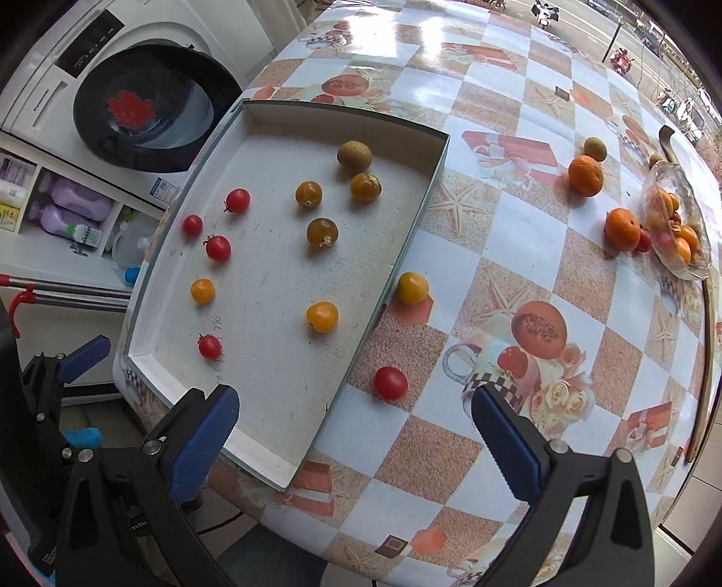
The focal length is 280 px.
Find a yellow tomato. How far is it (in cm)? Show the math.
Location: (412, 288)
Edges: (413, 272), (413, 305)
Span in the image = 305 − 272 = 33 px
Actual span ≈ 2.2 cm
Depth = focal length × actual span / span in the image = 280 × 2.2 / 33 = 18.7 cm
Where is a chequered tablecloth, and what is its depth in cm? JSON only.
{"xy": [519, 226], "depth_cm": 18.5}
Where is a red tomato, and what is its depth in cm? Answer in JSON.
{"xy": [209, 347], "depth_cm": 20.4}
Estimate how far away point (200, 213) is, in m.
0.240
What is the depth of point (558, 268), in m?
0.176
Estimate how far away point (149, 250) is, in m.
0.259
